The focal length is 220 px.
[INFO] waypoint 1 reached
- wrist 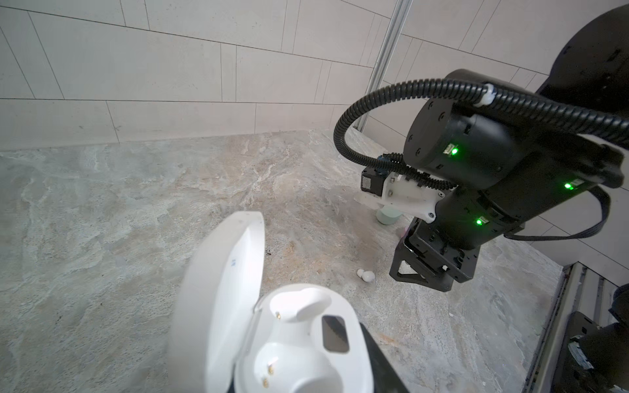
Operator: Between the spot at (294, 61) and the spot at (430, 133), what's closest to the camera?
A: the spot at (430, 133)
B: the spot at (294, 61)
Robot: A
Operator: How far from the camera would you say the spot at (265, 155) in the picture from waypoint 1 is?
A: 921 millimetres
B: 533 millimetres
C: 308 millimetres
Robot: B
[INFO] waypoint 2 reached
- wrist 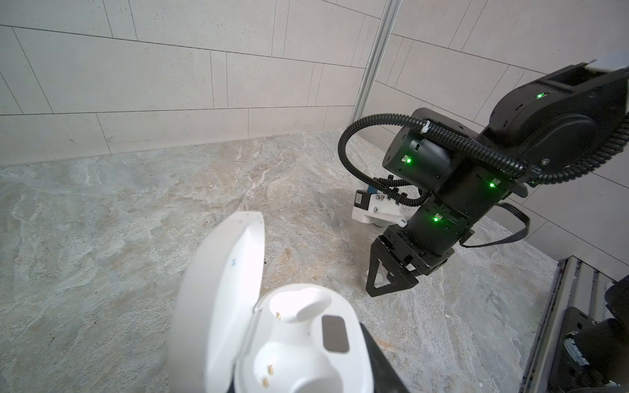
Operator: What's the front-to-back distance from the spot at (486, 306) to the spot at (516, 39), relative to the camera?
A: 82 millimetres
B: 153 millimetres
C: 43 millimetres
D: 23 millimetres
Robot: B
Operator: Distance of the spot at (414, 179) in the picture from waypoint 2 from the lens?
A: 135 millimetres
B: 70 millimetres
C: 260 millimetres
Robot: C
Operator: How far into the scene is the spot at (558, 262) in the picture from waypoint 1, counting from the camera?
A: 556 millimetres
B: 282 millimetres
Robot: A
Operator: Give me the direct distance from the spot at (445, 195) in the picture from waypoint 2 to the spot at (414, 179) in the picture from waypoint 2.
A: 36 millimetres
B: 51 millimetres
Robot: A
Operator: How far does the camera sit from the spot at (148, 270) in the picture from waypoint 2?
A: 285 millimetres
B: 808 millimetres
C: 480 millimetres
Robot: A
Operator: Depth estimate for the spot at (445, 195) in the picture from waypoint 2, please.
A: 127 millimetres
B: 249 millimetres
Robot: B
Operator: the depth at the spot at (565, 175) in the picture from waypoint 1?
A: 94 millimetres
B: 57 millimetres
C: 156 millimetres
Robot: C
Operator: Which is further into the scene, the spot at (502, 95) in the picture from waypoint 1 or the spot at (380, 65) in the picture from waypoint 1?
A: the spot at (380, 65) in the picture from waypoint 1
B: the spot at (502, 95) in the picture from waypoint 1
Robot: A
